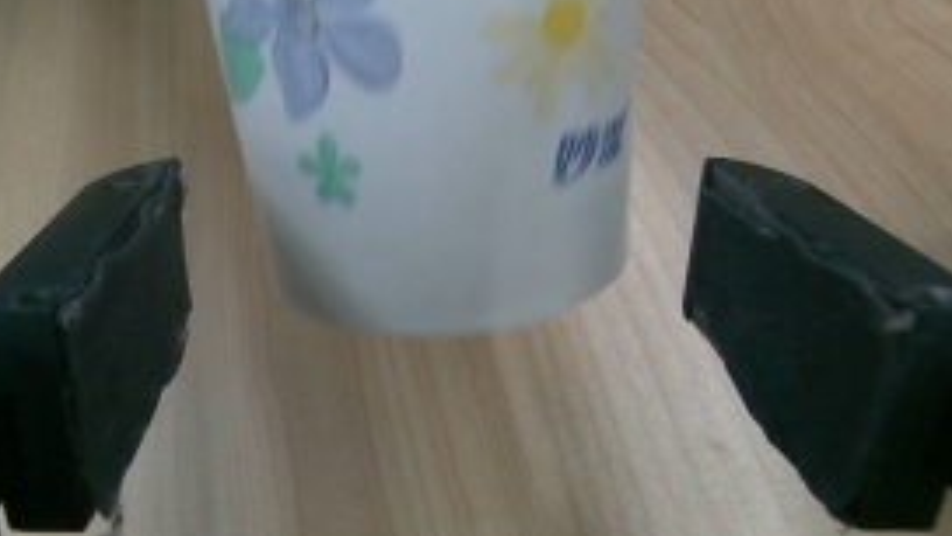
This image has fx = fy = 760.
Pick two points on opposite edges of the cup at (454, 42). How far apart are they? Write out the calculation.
Actual span ≈ 4.9 cm
Endpoints: (218, 42), (635, 42)
Span in pixels = 635 - 218 = 417 px
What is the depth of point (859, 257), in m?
0.070
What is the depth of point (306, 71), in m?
0.084
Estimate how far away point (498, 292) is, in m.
0.090
